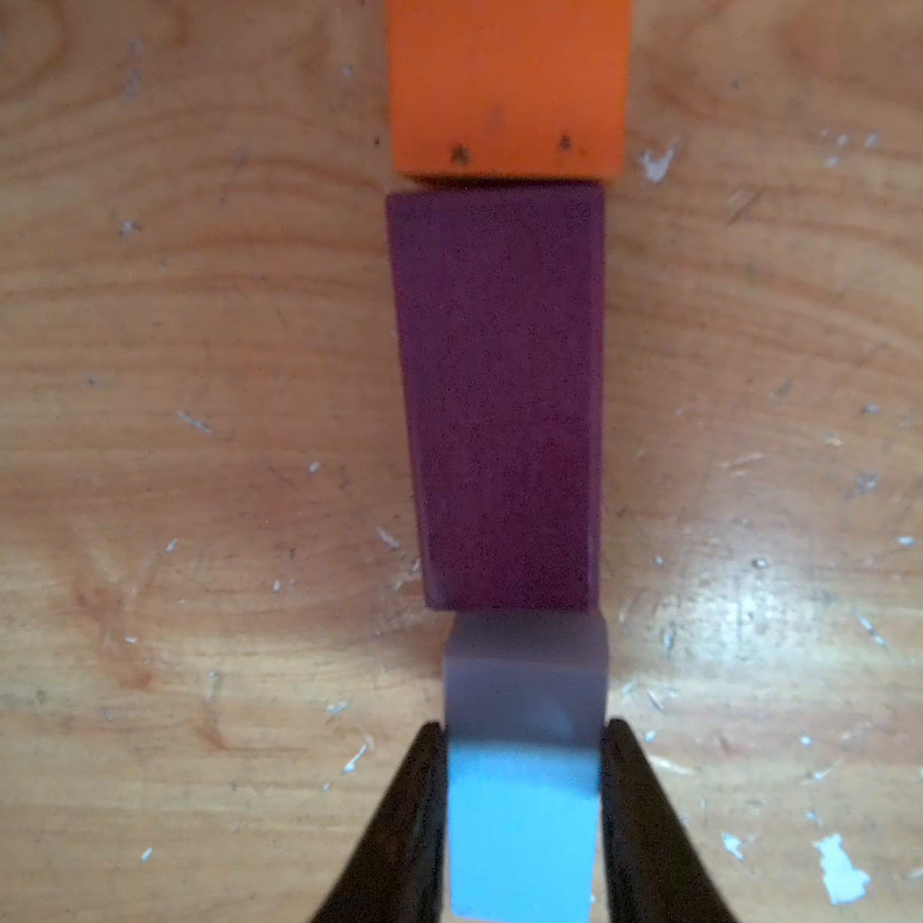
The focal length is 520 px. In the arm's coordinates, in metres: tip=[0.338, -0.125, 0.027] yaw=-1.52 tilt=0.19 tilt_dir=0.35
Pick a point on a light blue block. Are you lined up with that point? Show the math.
Light blue block: pixel (522, 789)
Going straight down, the gripper lands at: (524, 746)
Error right in the image ≈ 0.001 m
Error up in the image ≈ -0.001 m
Image right, in the arm's axes = (cos(yaw), sin(yaw)) = (cos(-1.52), sin(-1.52)) = (0.051, -0.999)
Image up, in the arm's axes = (-sin(yaw), cos(yaw)) = (0.999, 0.051)
Move = error right × image right + error up × image up = 0.001 × (0.051, -0.999) + (-0.001) × (0.999, 0.051) = (-0.001, -0.001) m
Target = tip + move = (0.338, -0.125) + (-0.001, -0.001) = (0.337, -0.126) m
Distance to move = √((-0.001)² + (-0.001)²) = 0.001 m
Lined up (within 0.02 m)? 0.001 < 0.02, so yes
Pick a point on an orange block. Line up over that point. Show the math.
Orange block: pixel (507, 72)
Going straight down, the gripper lands at: (524, 746)
Error right in the image ≈ -0.001 m
Error up in the image ≈ 0.098 m
Image right, in the arm's axes = (cos(yaw), sin(yaw)) = (cos(-1.52), sin(-1.52)) = (0.051, -0.999)
Image up, in the arm's axes = (-sin(yaw), cos(yaw)) = (0.999, 0.051)
Move = error right × image right + error up × image up = -0.001 × (0.051, -0.999) + 0.098 × (0.999, 0.051) = (0.098, 0.006) m
Target = tip + move = (0.338, -0.125) + (0.098, 0.006) = (0.436, -0.119) m
Distance to move = √(0.098² + 0.006²) = 0.098 m
Lined up to begin with (within 0.02 m)? 0.098 ≥ 0.02, so no
